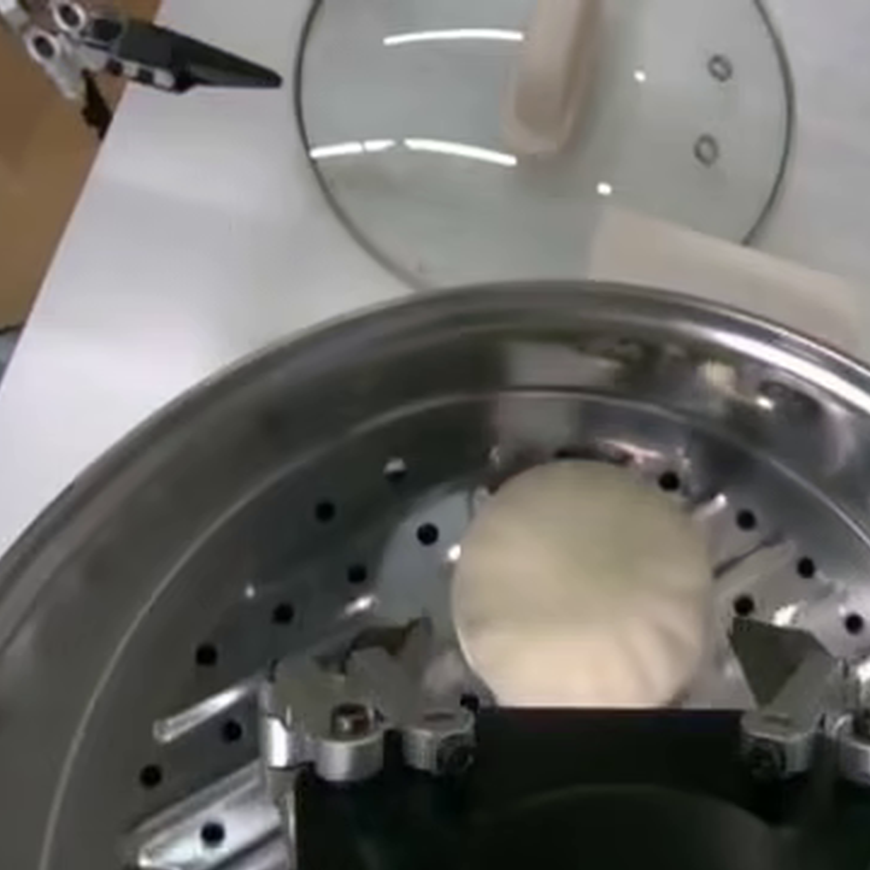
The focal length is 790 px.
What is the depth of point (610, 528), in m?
0.222
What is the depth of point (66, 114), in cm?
124.3
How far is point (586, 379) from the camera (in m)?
0.240
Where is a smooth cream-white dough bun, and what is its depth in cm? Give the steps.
Pixel: (577, 586)
Edge pixels: (451, 584), (714, 584)
Size in pixels = 714 - 451 = 263 px
Actual size ≈ 7.6 cm
Distance = focal length * actual size / size in pixels = 790 * 7.6 / 263 = 22.8 cm
